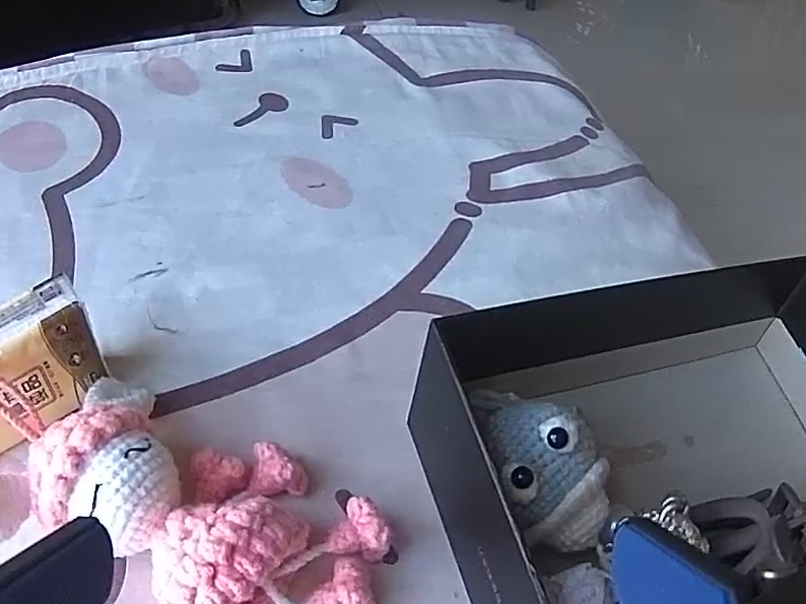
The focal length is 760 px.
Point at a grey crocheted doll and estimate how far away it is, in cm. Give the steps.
Position in the image: (542, 448)
Opposite edges: (525, 400), (584, 548)
Span in the image = sqrt((584 - 525)^2 + (548 - 400)^2) = 159 px
True span: about 5.9 cm
Depth = focal length * true span / span in the image = 760 * 5.9 / 159 = 28.2 cm
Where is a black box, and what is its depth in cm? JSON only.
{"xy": [750, 379], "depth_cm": 34.9}
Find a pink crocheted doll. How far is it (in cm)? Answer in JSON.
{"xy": [225, 557], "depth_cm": 23.3}
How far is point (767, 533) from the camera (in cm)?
25.0
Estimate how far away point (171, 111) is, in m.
0.440
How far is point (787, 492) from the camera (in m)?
0.268
